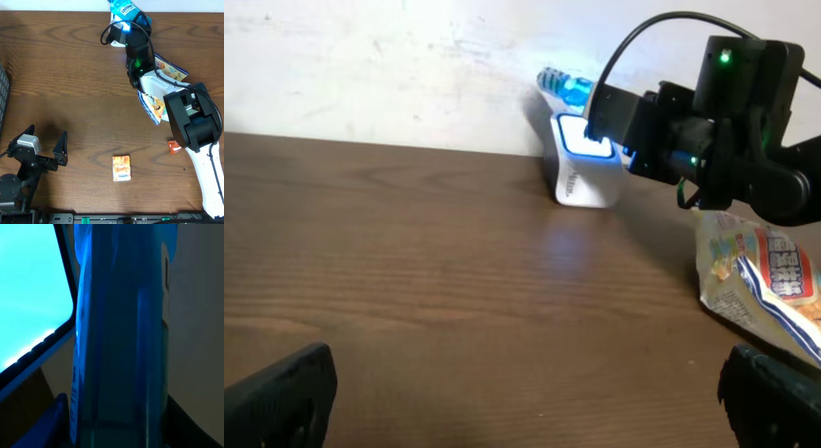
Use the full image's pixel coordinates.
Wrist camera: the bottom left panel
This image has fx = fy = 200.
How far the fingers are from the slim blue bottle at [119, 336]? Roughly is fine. Around 5 cm, I'd say.
